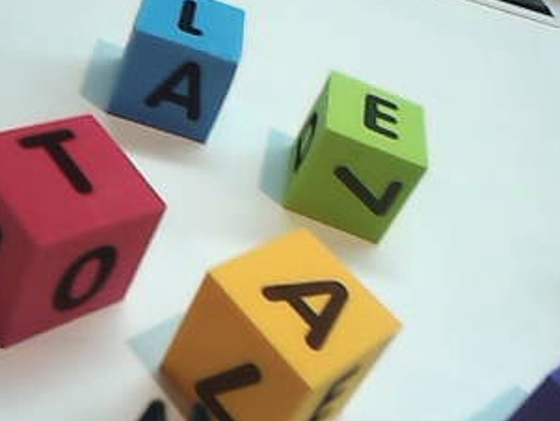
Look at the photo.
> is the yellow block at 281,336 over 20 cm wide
nope
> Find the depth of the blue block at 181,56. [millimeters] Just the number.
383
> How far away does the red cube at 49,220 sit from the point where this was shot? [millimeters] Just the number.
264
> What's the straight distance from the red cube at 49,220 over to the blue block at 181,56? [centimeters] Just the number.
13.5
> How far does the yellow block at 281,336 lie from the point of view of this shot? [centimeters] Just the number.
26.4
